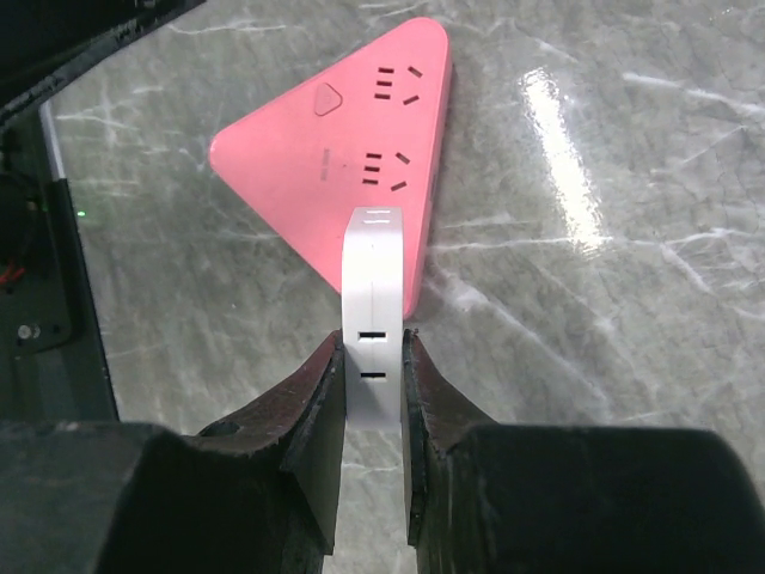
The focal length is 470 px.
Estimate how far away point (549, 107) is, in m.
0.235
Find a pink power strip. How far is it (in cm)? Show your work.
Pixel: (349, 140)
Endpoints: (215, 137), (436, 170)
Span in pixels = sqrt((436 - 215)**2 + (170 - 137)**2) = 223 px
Actual span ~ 11.5 cm
Depth = focal length * actual span / span in pixels = 470 * 11.5 / 223 = 24.2 cm
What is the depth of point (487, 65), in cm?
24.5
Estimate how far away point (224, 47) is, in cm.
30.0
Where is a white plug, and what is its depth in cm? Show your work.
Pixel: (373, 245)
Endpoints: (341, 317), (401, 318)
Span in pixels = sqrt((401 - 341)**2 + (318 - 317)**2) = 60 px
Actual span ~ 1.6 cm
Depth = focal length * actual span / span in pixels = 470 * 1.6 / 60 = 12.5 cm
